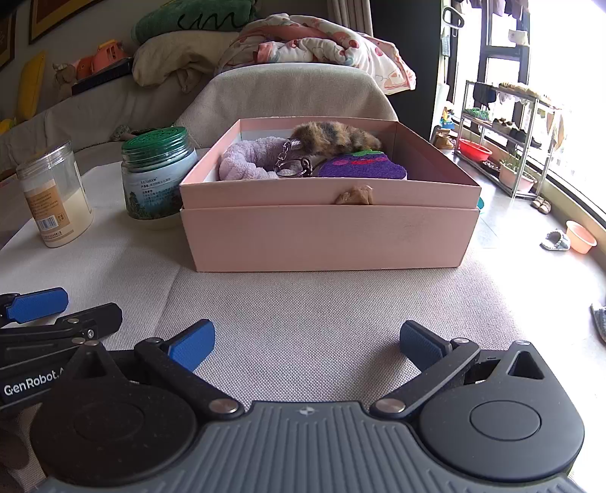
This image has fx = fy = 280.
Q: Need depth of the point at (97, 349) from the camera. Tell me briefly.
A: Depth: 69 mm.
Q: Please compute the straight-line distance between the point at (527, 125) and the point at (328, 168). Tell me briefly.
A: It's about 2532 mm.
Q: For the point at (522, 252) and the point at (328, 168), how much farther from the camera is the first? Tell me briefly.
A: Roughly 871 mm farther from the camera.
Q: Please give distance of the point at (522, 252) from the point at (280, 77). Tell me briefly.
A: Estimated: 1354 mm.
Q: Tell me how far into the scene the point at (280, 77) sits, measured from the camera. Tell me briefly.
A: Roughly 349 mm.
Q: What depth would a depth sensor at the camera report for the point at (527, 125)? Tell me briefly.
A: 1649 mm from the camera.
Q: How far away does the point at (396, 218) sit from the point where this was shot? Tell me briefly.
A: The depth is 172 mm.
